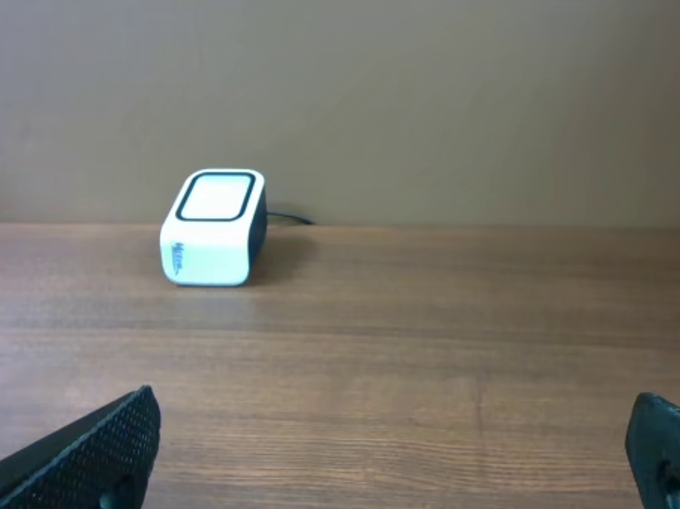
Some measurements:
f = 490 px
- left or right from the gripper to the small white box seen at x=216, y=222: Left
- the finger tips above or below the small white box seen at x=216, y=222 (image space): Below
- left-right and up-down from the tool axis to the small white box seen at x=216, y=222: 181 millimeters left; 117 millimeters down
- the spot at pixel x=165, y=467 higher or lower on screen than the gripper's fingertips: Lower
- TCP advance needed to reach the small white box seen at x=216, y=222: 378 millimeters
